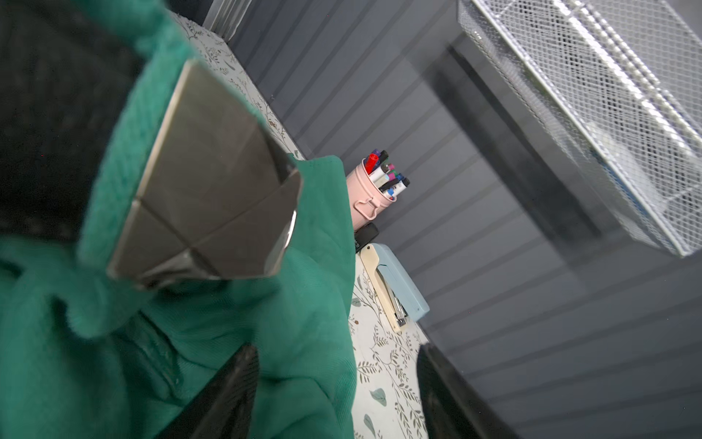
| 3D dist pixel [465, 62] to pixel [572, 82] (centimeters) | 18.1 |
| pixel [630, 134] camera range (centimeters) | 28.1 |
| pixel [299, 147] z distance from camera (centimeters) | 59.4 |
